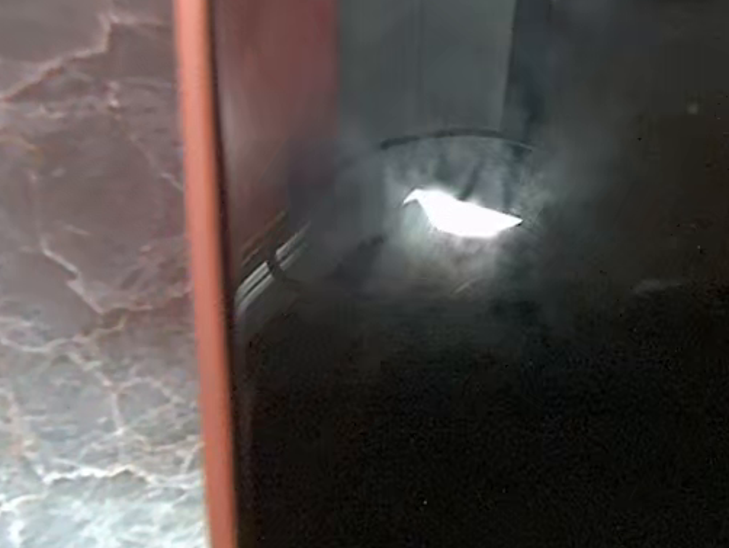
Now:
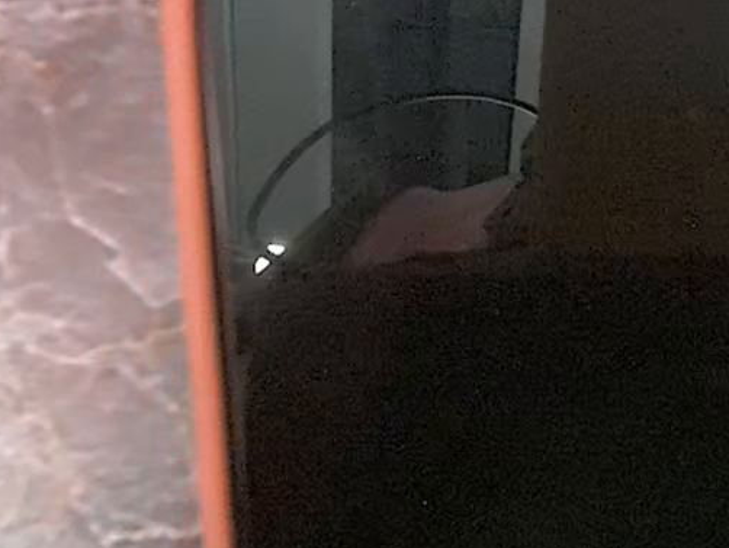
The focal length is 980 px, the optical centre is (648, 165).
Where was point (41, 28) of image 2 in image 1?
[35, 122]
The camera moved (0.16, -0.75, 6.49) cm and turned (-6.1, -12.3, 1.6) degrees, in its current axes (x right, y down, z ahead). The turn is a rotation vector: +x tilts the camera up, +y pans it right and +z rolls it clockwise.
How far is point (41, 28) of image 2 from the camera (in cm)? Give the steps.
In image 1: (35, 122)
Lens distortion: small, but non-square pixels can throw off triangulation
Depth: about 9.9 cm
